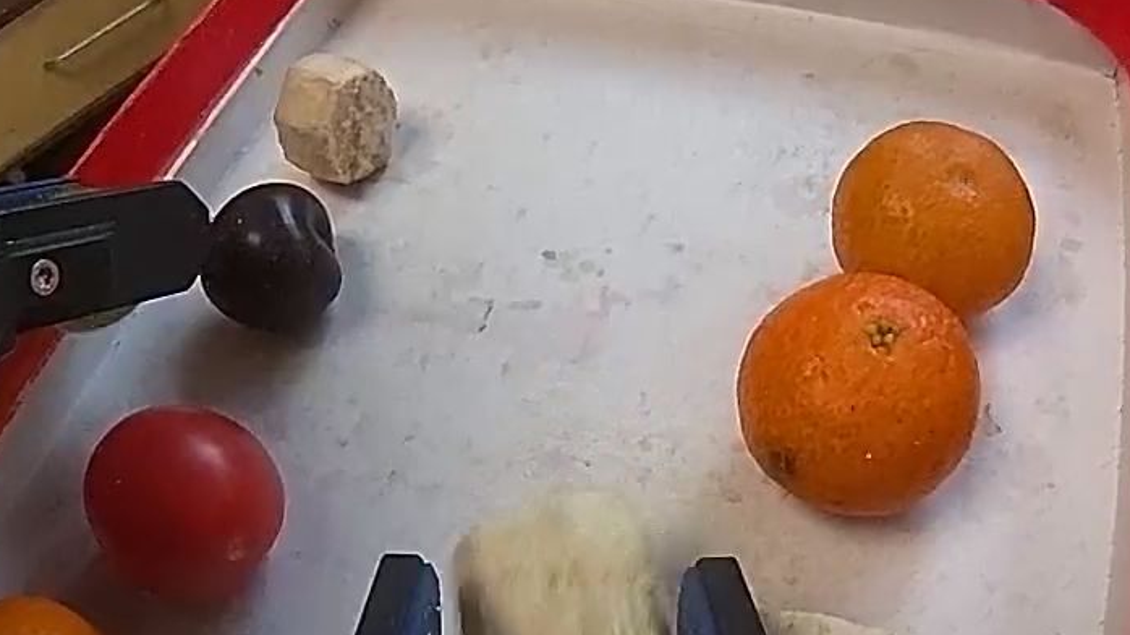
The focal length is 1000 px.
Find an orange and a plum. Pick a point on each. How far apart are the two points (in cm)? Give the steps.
Orange: pixel (858, 378), depth ≈ 13.2 cm
Plum: pixel (274, 261), depth ≈ 17.6 cm
Offset across the image ≈ 9.4 cm
Depth offset = 17.6 - 13.2 = 4.4 cm
Distance = √(offset across the image² + depth offset²) = √(9.4² + 4.4²) = 10.4 cm
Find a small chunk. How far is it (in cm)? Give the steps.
Pixel: (337, 107)
Edges: (276, 107), (393, 130)
Apparent size = √((393 - 276)² + (130 - 107)²) = 119 px
Real size ≈ 2.5 cm
Distance from the camera = focal length · real size / apparent size = 1000 · 2.5 / 119 = 21.0 cm
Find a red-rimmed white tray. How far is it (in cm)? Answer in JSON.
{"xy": [633, 78], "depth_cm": 21.6}
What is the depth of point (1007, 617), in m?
0.136
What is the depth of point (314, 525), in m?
0.162
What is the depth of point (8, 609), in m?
0.133
